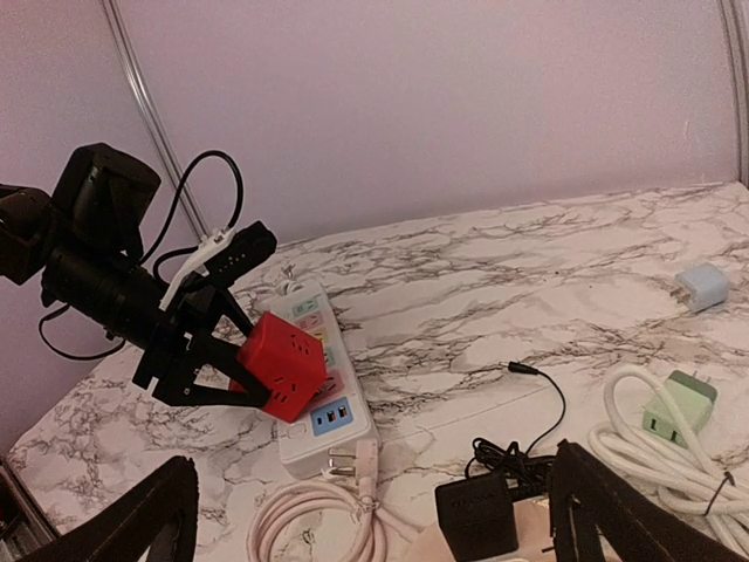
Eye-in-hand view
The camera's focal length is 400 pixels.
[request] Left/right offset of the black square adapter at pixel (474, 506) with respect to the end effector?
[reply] Right by 0.049 meters
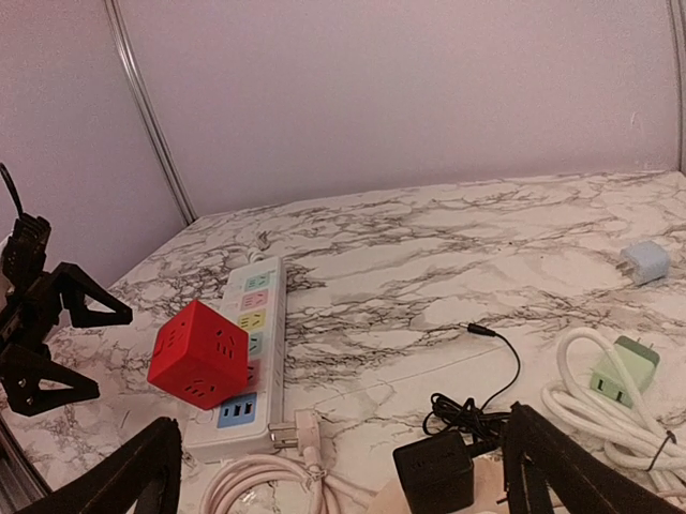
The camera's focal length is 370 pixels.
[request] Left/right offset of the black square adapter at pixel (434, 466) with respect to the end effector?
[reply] Right by 0.045 meters
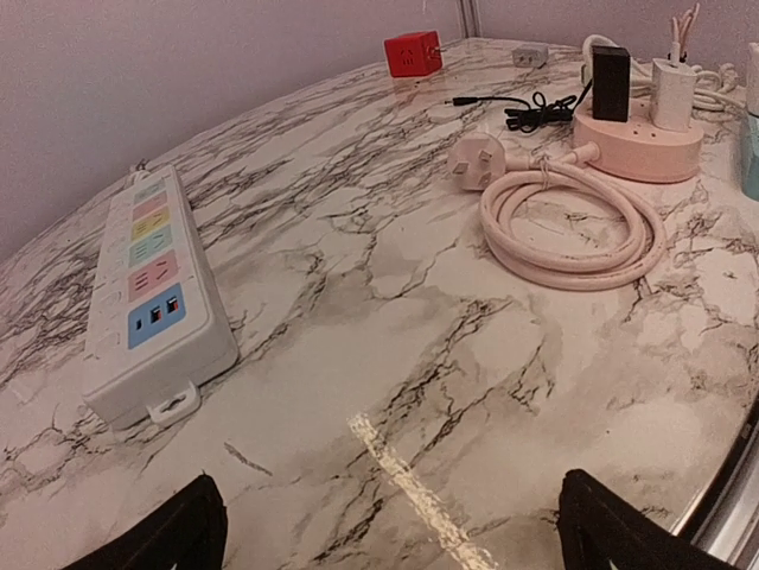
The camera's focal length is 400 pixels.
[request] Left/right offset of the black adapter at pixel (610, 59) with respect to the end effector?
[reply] Right by 0.145 meters
